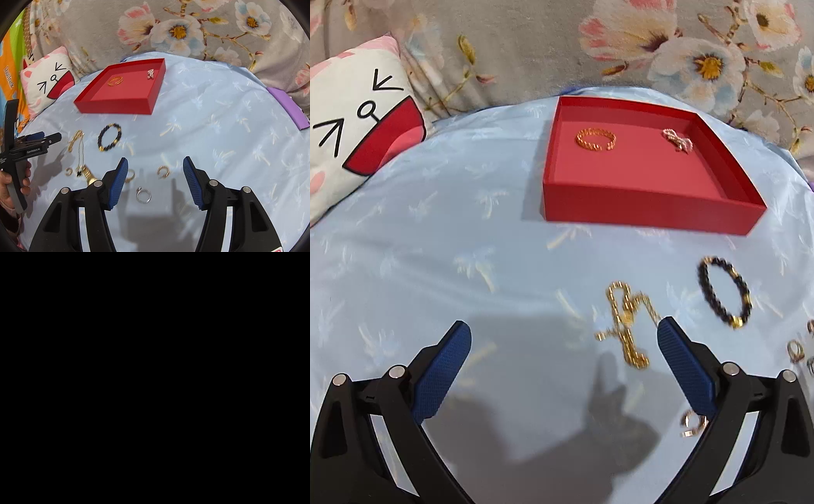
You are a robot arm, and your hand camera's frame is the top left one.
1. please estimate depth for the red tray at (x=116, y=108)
28.0 centimeters
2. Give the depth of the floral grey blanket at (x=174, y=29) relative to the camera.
33.4 centimeters
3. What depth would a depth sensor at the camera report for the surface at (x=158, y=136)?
22.8 centimeters
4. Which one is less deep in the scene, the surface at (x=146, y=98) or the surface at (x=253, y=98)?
The surface at (x=146, y=98)
